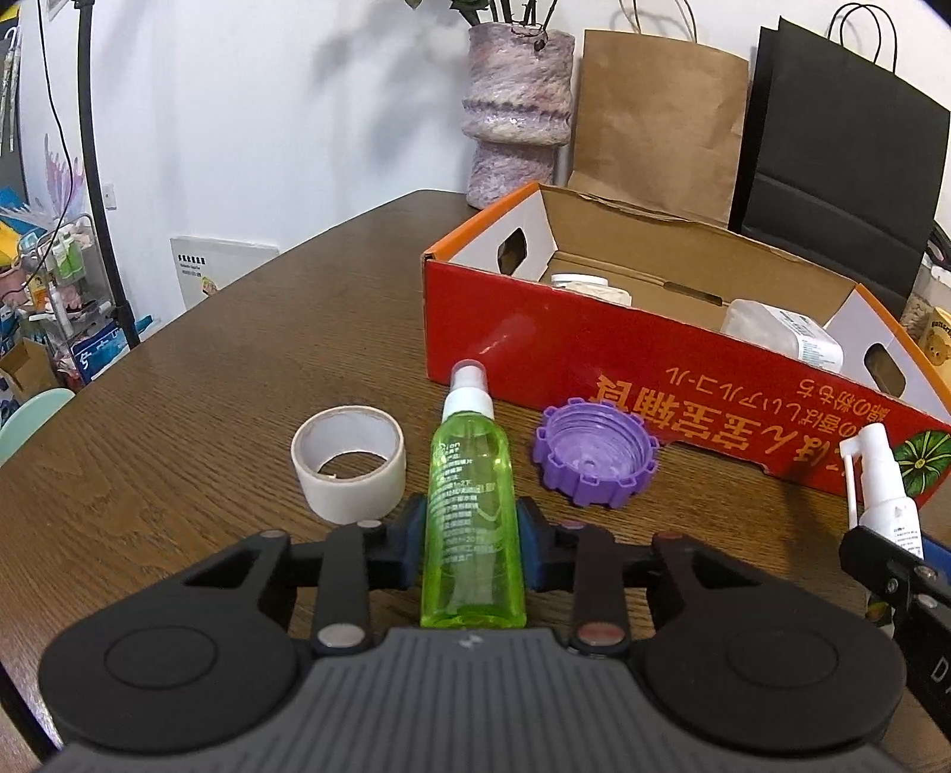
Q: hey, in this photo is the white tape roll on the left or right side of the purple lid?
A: left
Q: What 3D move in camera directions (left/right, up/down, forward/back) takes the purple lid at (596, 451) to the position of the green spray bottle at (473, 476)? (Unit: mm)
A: left by 53 / down by 3 / back by 40
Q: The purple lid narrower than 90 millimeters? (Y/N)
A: Y
